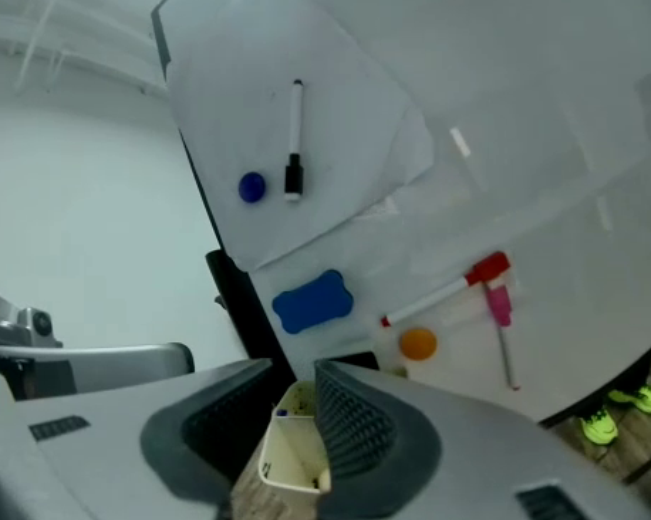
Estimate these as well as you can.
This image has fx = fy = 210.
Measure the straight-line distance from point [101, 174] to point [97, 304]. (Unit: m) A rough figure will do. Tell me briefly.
Straight-line distance, point [101, 174] to point [97, 304]: 0.97 m.
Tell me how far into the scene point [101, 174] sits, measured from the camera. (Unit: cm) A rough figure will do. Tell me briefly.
In camera coordinates, point [101, 174] has a depth of 100 cm.
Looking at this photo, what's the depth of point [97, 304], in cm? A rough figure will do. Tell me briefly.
Point [97, 304] sits 84 cm from the camera.
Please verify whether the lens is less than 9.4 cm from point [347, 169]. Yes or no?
no
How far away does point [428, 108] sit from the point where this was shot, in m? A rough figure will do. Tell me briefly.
From the viewpoint of this photo, point [428, 108] is 0.14 m away.
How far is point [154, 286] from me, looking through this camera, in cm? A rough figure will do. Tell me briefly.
Relative to the camera, point [154, 286] sits at a depth of 124 cm.
